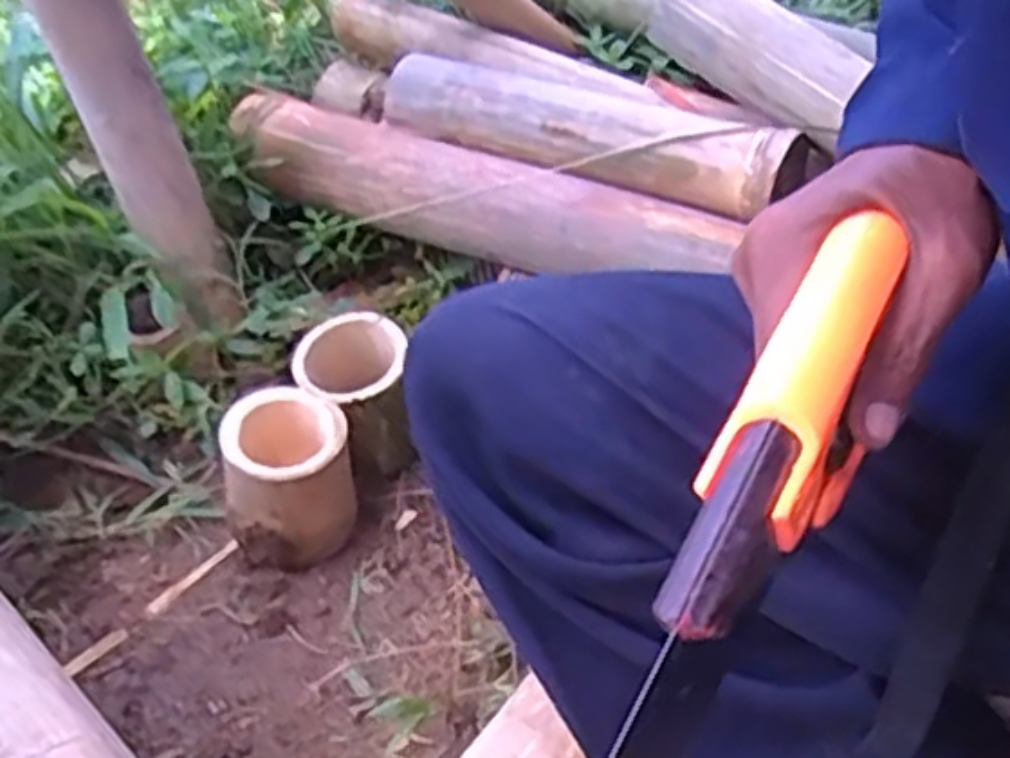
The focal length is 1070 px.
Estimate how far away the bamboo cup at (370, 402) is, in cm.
79.6
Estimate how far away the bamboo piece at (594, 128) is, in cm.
83.9
